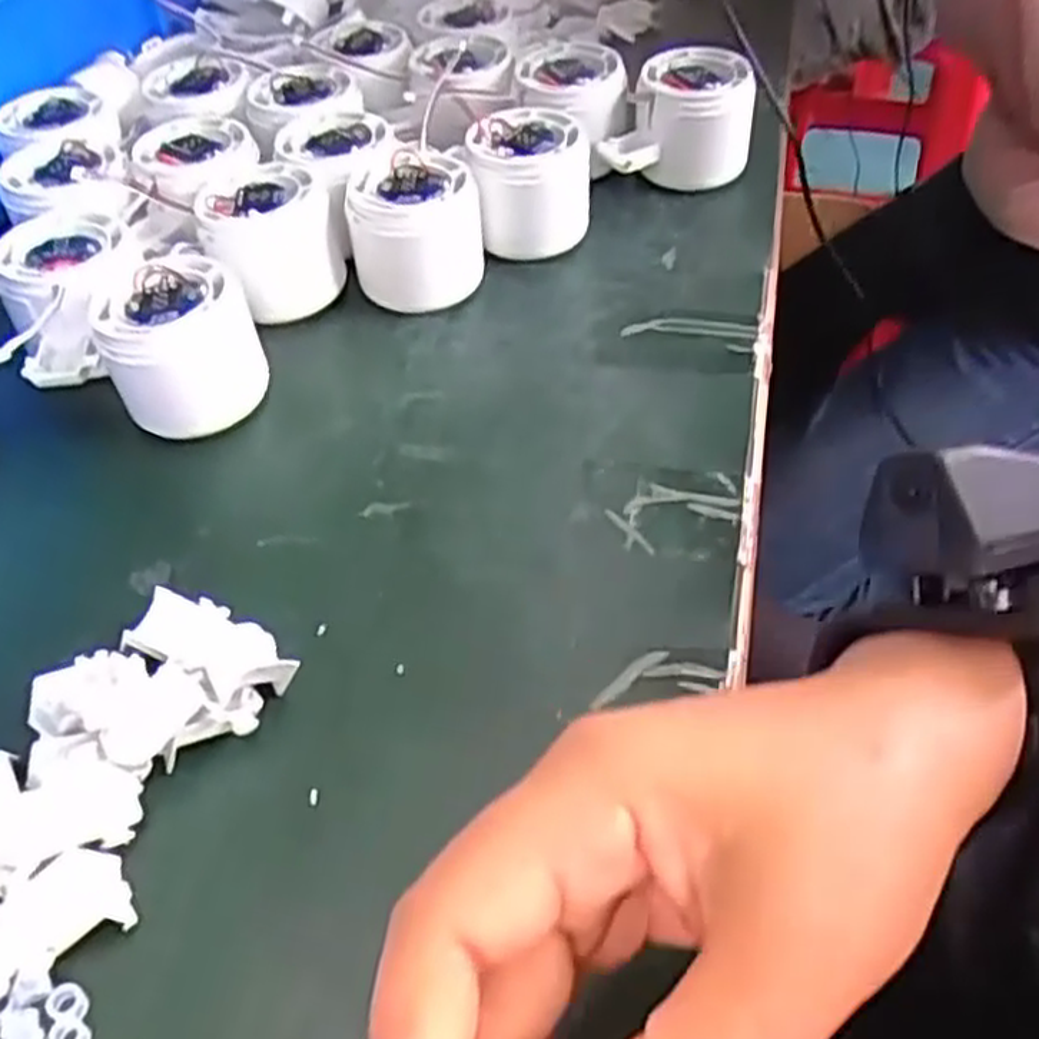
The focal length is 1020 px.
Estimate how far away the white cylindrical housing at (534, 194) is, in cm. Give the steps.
Endpoints: (527, 107), (527, 262)
Physical size ≈ 7.5 cm
Size in pixels = 262 − 107 = 155 px
Depth = focal length × physical size ÷ size in pixels = 1020 × 7.5 ÷ 155 = 49.4 cm
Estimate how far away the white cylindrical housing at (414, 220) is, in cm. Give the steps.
Endpoints: (411, 146), (411, 314)
Physical size ≈ 7.7 cm
Size in pixels = 314 − 146 = 168 px
Depth = focal length × physical size ÷ size in pixels = 1020 × 7.7 ÷ 168 = 46.8 cm
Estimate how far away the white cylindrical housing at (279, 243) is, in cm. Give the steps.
Endpoints: (246, 169), (297, 321)
Physical size ≈ 7.3 cm
Size in pixels = √((297 − 246)² + (321 − 169)²) = 160 px
Depth = focal length × physical size ÷ size in pixels = 1020 × 7.3 ÷ 160 = 46.5 cm
